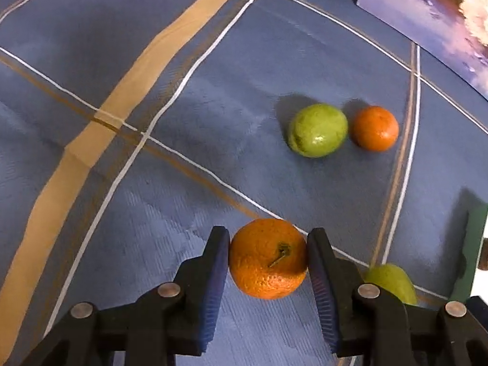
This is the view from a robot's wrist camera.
<question>Is the width of the green fruit at (319, 127) above 2 cm? Answer yes or no.</question>
<answer>yes</answer>
<question>Depth reading at the green fruit at (319, 127)? A rough figure will do.</question>
<answer>20 cm</answer>
